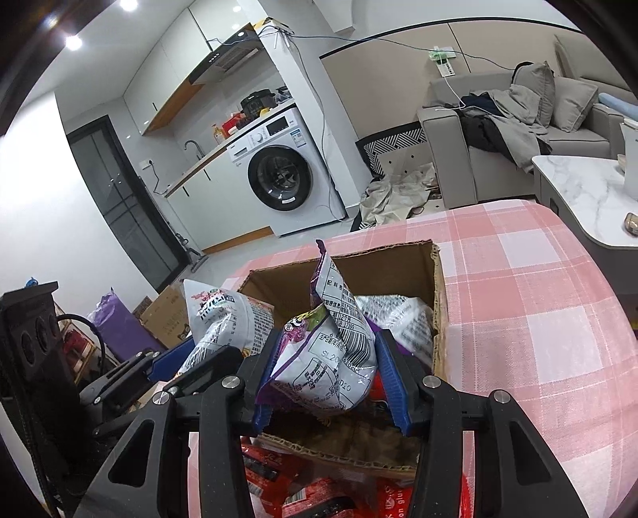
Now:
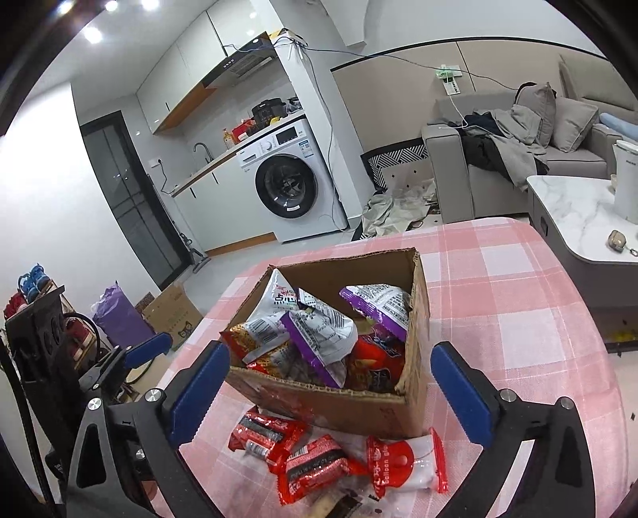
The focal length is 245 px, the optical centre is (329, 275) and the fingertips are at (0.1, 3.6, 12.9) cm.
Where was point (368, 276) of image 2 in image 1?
[377, 276]
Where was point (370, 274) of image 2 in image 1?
[379, 272]
